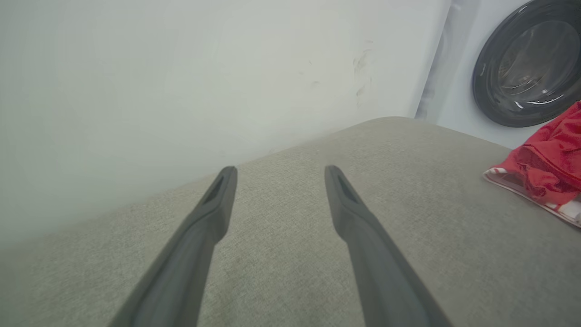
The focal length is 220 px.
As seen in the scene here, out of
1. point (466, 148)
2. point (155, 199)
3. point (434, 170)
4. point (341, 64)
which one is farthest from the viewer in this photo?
point (341, 64)

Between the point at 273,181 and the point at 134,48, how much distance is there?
28.7cm

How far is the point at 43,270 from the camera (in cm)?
18.5

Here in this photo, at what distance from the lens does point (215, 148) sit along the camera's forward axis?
0.476m

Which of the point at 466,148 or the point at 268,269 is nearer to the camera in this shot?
the point at 268,269

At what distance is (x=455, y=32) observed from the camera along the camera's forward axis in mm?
773

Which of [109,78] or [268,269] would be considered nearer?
[268,269]

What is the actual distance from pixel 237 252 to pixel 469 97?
1073 millimetres

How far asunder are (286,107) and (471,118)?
2.823 feet

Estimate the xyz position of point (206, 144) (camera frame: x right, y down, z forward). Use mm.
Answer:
(-168, -20, 460)

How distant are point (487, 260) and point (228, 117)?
1.464 ft

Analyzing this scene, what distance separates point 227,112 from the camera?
0.463 m

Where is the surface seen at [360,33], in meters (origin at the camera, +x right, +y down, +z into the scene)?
(0.197, -0.331, 0.613)

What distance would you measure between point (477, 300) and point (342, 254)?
10.8 cm

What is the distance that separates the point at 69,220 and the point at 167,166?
0.173 metres

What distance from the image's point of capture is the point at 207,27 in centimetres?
37.8

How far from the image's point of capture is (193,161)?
1.491 ft

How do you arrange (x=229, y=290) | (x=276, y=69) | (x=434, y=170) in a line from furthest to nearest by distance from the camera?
(x=276, y=69) → (x=434, y=170) → (x=229, y=290)

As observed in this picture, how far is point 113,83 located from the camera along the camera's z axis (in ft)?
1.075

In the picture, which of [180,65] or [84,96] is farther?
[180,65]

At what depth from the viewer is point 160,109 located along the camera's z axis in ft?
1.252

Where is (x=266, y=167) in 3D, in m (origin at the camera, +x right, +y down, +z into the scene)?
(-0.033, 0.021, 0.338)

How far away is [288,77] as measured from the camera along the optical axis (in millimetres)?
523
